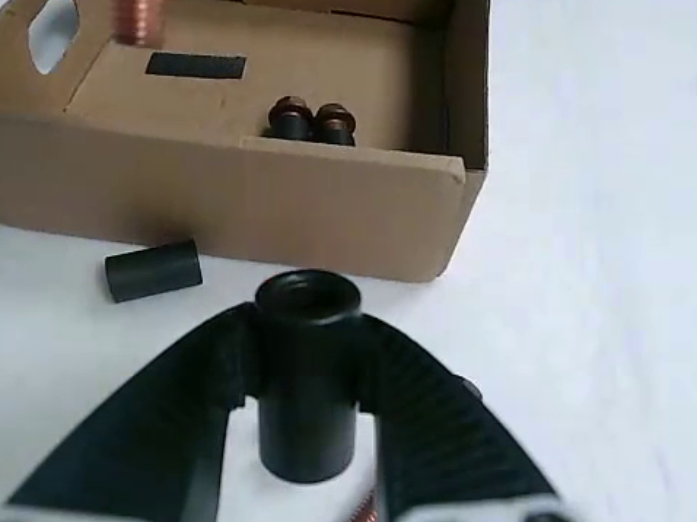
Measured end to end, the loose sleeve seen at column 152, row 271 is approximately 0.033 m.
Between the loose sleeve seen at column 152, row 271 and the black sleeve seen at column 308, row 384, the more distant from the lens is the loose sleeve.
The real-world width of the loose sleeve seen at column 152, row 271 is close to 0.018 m.
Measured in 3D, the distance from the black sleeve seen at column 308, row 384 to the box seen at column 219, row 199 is 0.126 m.
